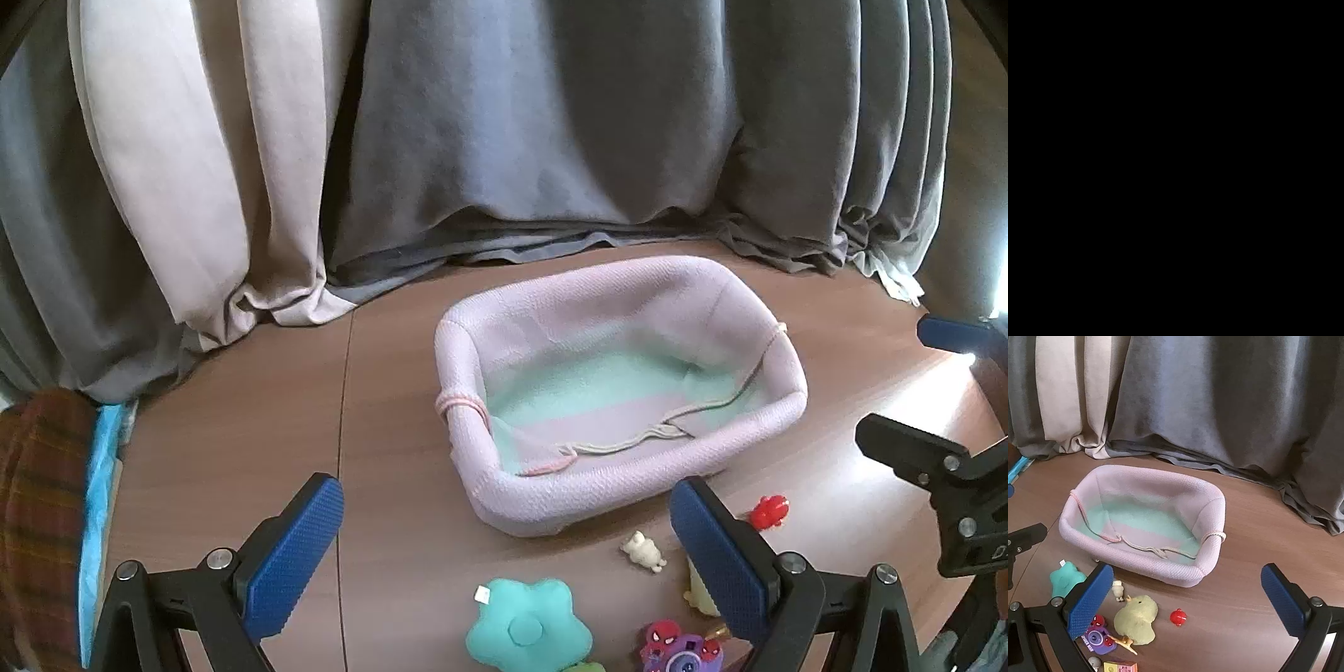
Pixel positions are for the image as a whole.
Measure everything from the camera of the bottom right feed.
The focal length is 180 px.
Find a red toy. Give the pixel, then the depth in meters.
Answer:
(1179,617), 0.208 meters

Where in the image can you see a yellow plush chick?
(1137, 617)

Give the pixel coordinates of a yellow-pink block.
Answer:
[1120,668]

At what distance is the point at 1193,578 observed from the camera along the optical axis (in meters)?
0.18

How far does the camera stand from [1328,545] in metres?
0.31

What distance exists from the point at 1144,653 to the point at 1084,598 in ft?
0.69

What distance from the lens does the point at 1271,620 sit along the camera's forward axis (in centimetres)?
21.9

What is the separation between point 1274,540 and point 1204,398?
354 mm

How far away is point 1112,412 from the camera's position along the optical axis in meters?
0.42

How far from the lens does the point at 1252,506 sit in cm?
39.2

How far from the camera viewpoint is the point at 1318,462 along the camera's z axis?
0.29 m

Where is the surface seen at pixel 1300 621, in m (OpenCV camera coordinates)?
(0.054, 0.051, 0.050)

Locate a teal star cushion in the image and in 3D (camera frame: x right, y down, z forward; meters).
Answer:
[1062,580], at (-0.195, 0.126, 0.237)

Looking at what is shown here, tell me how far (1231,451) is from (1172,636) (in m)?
0.42

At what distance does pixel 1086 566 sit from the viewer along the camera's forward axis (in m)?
0.28

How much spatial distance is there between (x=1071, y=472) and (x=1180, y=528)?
1.273ft

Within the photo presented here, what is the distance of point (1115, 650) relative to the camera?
0.618 feet

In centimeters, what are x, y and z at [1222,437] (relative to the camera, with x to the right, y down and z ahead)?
(11.4, -16.8, 41.1)

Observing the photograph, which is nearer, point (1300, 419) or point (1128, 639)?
point (1128, 639)

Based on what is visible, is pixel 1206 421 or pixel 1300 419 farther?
pixel 1206 421

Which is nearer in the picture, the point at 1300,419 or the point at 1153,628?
the point at 1153,628
